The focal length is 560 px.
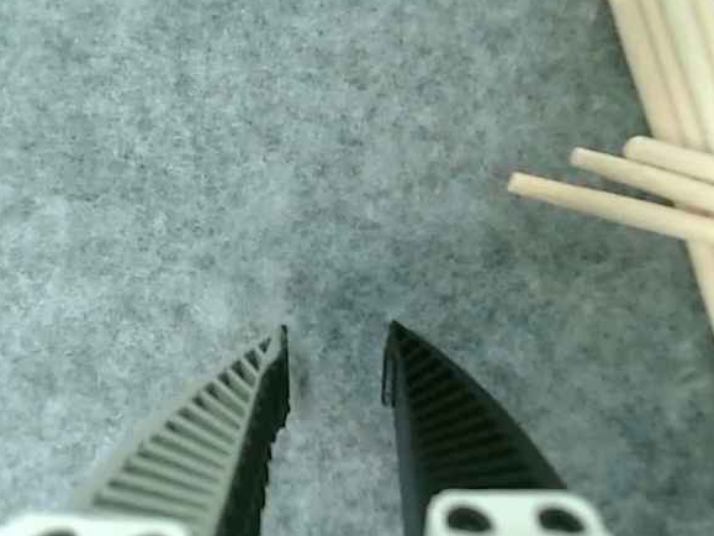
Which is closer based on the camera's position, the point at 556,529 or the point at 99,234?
the point at 556,529

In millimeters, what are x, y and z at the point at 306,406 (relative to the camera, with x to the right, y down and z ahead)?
(-13, 35, 141)

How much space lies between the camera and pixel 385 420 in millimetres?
140

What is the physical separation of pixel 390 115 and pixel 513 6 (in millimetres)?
39

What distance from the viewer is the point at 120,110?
142 millimetres

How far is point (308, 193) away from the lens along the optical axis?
139 millimetres

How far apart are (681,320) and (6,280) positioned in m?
0.17

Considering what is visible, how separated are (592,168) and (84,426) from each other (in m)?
0.14

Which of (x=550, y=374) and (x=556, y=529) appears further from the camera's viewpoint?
(x=550, y=374)

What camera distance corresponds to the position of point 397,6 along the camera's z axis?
137 millimetres

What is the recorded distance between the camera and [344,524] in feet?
0.46

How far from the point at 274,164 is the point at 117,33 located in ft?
0.17

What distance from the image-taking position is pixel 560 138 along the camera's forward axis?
0.14m

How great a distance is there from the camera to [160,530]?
6.8 cm

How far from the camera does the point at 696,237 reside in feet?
0.41

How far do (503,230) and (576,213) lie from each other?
18mm

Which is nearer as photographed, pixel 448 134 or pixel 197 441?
pixel 197 441

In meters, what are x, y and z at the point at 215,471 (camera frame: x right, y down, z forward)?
(-0.021, 0.030, 0.083)

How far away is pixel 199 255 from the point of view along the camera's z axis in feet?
0.47

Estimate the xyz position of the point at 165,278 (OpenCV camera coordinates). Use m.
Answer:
(-0.049, 0.003, 0.143)

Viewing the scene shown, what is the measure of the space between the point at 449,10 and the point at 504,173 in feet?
0.14
